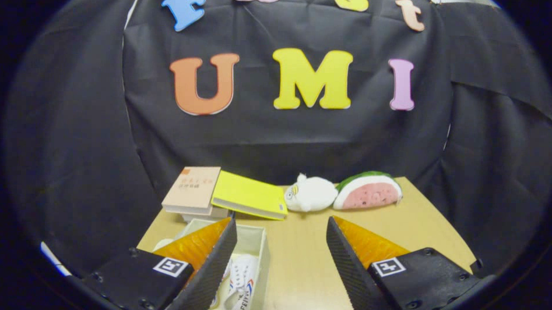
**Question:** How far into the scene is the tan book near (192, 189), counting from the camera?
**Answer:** roughly 57 cm

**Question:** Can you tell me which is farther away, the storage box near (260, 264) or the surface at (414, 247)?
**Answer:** the surface at (414, 247)

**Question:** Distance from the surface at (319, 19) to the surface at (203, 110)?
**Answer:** roughly 70 cm

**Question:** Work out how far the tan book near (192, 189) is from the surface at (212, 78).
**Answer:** roughly 52 cm

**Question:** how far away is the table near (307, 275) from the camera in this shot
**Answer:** roughly 38 cm

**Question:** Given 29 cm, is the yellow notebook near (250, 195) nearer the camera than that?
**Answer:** no

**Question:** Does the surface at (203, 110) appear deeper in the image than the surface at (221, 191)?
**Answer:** yes

